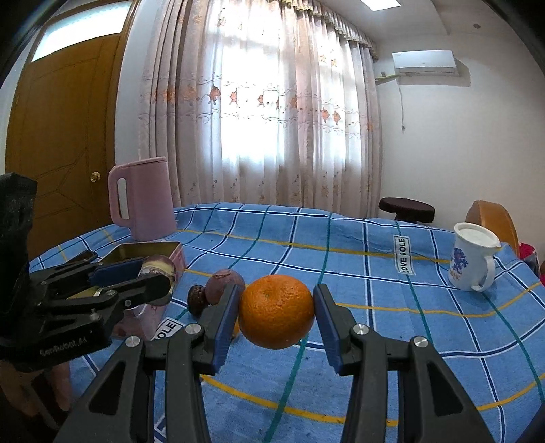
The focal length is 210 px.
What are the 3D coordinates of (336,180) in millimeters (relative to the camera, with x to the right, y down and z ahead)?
(571, -502, 1852)

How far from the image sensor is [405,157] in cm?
198.6

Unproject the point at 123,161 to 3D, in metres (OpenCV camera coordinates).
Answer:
(-0.838, -0.405, 0.878)

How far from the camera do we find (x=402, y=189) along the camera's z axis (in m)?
2.123

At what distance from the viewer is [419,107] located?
5.363 ft

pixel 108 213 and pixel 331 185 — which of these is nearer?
pixel 108 213

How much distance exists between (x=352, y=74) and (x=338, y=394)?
2.469 m

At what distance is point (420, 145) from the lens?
1791 mm

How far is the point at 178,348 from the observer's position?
64 millimetres

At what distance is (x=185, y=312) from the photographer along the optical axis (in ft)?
0.793

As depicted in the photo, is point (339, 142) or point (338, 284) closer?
point (338, 284)

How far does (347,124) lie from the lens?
1.803m

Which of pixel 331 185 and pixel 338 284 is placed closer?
pixel 338 284

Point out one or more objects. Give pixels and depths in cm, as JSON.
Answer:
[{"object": "tin", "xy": [160, 246], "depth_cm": 35.3}, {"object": "yam", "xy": [160, 269], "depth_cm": 14.8}]

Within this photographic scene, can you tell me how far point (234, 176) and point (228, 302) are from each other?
4.166ft

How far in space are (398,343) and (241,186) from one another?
138.1cm

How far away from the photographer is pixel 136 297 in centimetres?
11.2

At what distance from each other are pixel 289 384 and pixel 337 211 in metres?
1.951
